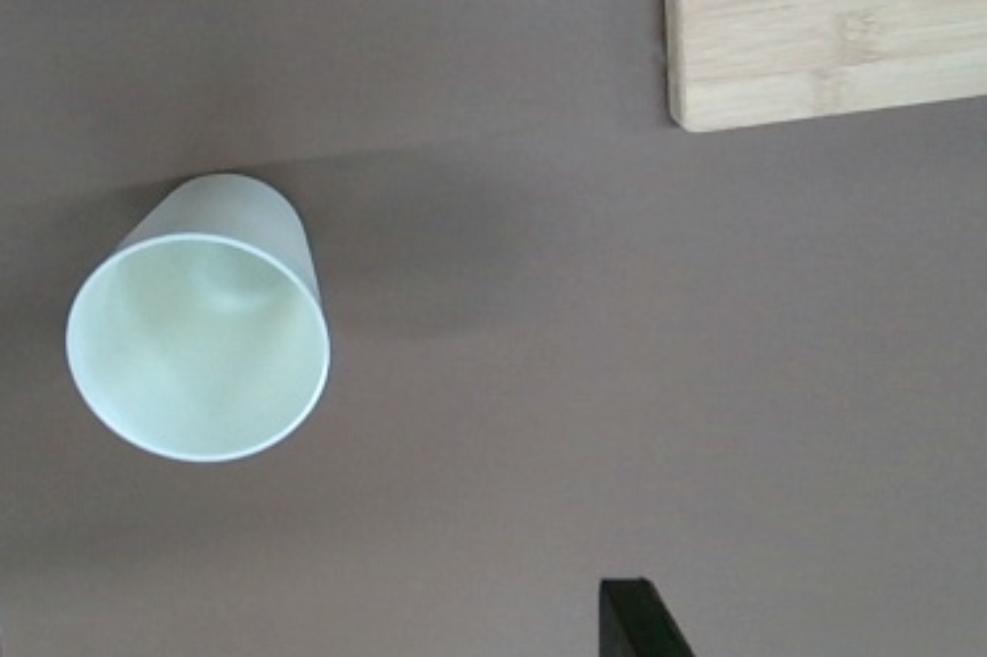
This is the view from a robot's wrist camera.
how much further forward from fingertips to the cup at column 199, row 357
About 18.4 cm
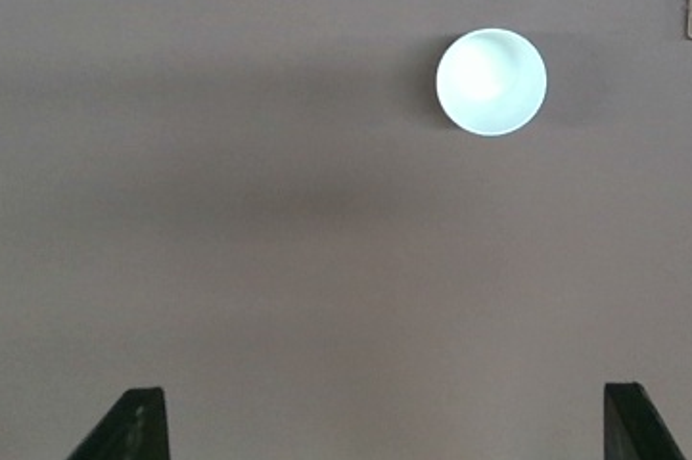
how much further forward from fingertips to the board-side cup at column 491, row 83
About 42.5 cm
